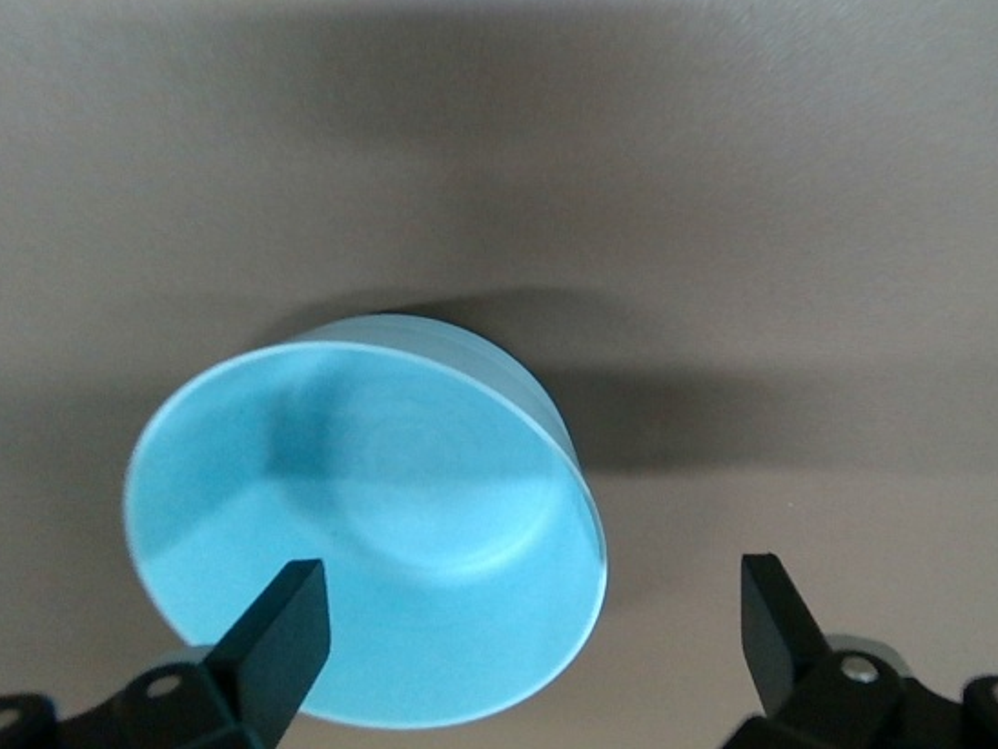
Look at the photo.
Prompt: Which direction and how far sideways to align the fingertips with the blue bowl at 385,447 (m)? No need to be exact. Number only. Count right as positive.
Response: -0.05

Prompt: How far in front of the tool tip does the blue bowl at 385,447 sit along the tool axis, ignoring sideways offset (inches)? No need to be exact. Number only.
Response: 2

